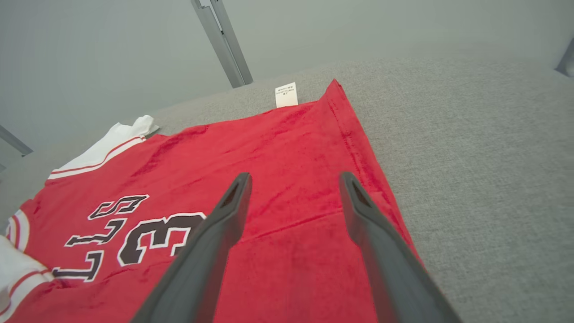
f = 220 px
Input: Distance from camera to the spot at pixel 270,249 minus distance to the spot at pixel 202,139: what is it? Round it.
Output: Depth difference is -11 centimetres.
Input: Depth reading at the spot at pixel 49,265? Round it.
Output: 20 centimetres, roughly.
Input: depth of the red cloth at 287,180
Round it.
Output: Maybe 19 centimetres.
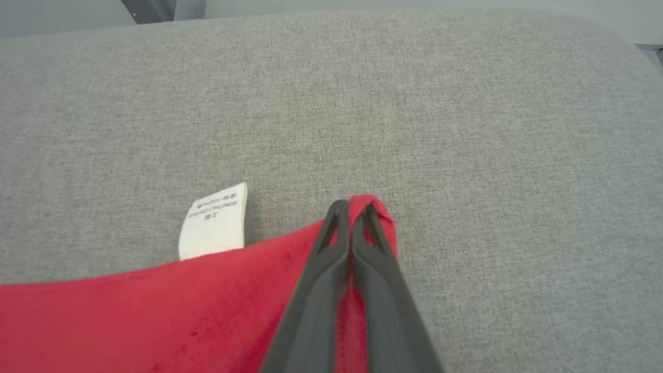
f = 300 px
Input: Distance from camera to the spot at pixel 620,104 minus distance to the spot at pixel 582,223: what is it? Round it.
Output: Depth difference is 3 centimetres.
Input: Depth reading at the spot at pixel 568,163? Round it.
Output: 16 centimetres, roughly.
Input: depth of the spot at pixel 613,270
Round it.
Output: Maybe 14 centimetres.
